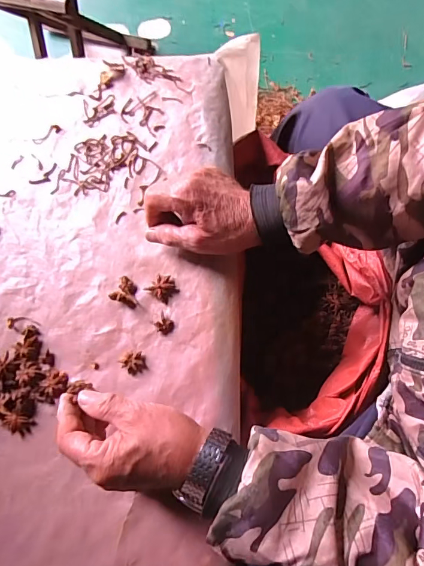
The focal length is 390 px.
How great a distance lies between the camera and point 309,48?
1178 mm

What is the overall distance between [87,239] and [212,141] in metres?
0.185

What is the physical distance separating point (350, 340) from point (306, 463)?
279mm

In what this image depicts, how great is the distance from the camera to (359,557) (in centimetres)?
26.9

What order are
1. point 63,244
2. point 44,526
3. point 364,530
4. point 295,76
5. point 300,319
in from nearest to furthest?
point 364,530 < point 44,526 < point 63,244 < point 300,319 < point 295,76

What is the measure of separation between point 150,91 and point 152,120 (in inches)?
1.62

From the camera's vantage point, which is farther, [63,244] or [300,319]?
[300,319]

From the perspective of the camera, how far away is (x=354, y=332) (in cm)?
53.5

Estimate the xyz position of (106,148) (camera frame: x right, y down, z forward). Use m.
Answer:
(-0.118, -0.154, 0.503)

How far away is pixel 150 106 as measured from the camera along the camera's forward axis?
513 mm

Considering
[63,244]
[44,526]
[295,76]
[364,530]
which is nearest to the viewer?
[364,530]

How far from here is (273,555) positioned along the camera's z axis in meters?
0.262

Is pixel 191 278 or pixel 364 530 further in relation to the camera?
pixel 191 278

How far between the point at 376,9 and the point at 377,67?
0.646 feet

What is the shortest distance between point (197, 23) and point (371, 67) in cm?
53.8

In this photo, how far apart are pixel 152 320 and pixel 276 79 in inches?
38.57

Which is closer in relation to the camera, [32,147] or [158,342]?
[158,342]

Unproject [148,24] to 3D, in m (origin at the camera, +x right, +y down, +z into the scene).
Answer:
(-0.173, -0.760, 1.291)

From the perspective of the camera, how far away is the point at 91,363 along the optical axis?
42.8 cm

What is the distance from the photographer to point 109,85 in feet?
1.739

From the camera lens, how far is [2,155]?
1.719ft

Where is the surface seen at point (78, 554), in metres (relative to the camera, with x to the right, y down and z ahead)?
(-0.123, 0.256, 0.366)

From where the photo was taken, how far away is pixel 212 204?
0.395 meters
